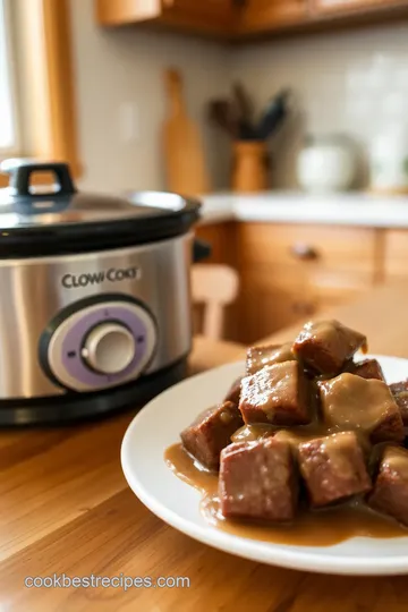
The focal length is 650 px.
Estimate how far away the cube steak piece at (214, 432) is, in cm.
53.6
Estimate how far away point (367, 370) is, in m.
0.550
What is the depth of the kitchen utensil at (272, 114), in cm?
275.6
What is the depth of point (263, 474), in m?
0.449
